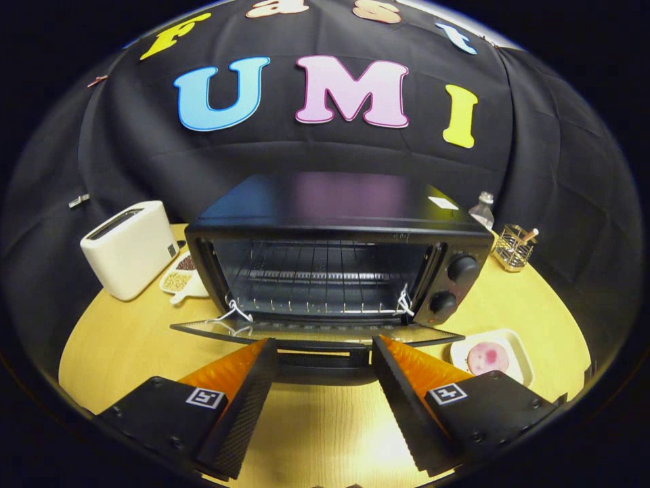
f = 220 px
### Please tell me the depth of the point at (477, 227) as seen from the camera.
20 cm

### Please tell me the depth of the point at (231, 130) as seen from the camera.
53 cm

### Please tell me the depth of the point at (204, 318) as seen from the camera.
30 cm

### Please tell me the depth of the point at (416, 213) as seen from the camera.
22 cm

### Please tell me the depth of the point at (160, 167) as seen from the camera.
52 cm

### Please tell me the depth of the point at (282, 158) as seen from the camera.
61 cm

